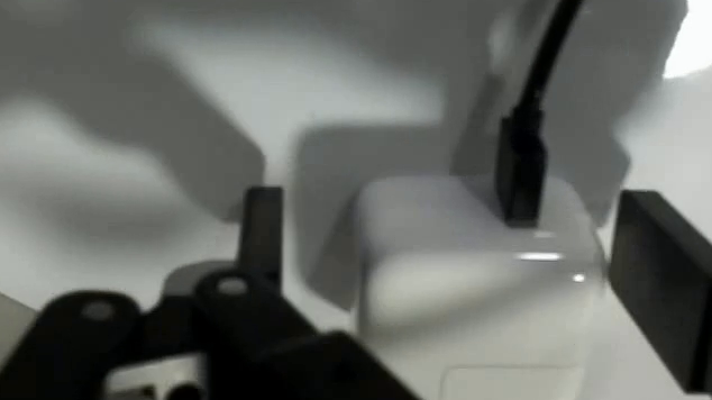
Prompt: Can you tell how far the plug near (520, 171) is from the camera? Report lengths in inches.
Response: 6.0 in.

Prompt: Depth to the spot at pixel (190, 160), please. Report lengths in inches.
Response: 6.7 in.

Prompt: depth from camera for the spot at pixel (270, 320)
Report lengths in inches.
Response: 4.5 in.

